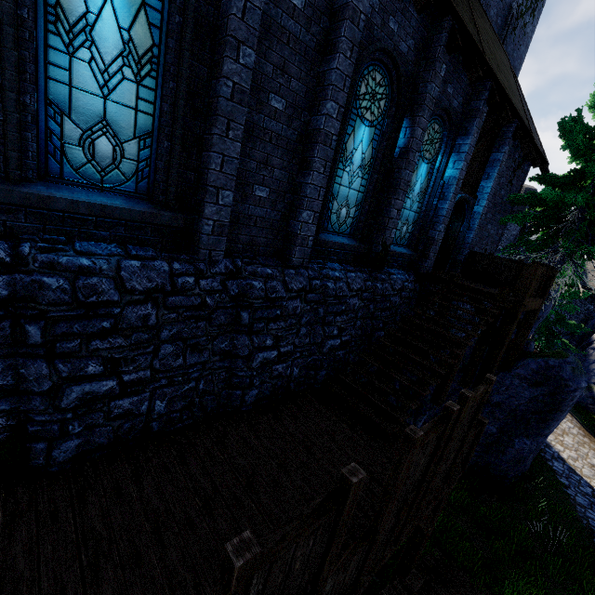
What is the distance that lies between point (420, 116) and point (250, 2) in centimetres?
480

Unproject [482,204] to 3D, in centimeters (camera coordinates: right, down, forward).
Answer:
(713, -357, 1149)

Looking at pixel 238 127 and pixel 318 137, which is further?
pixel 318 137

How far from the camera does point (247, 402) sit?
594 cm

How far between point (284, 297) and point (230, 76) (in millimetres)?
3648

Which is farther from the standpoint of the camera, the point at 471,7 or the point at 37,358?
the point at 471,7

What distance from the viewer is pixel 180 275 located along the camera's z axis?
4.74 metres

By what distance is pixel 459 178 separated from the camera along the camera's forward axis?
372 inches

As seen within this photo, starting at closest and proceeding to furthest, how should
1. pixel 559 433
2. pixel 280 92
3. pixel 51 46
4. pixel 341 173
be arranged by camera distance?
pixel 51 46, pixel 280 92, pixel 341 173, pixel 559 433

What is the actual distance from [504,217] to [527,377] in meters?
7.10

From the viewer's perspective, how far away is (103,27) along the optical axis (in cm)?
355

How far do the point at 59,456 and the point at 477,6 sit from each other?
15.4m

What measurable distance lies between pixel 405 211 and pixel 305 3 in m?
5.67

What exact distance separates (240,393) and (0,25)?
5.77 meters

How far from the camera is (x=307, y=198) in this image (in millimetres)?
5809

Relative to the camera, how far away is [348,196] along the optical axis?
7.21m

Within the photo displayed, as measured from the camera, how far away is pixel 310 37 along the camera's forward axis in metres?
5.15

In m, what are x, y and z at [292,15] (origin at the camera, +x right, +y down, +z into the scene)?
(-0.08, -4.58, 4.83)

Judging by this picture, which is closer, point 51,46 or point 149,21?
point 51,46

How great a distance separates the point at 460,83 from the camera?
8430mm

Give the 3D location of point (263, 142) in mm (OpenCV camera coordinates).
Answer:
(-602, -2744, 5273)

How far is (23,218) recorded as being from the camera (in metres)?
3.63

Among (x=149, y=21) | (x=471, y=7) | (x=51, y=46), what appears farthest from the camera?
(x=471, y=7)
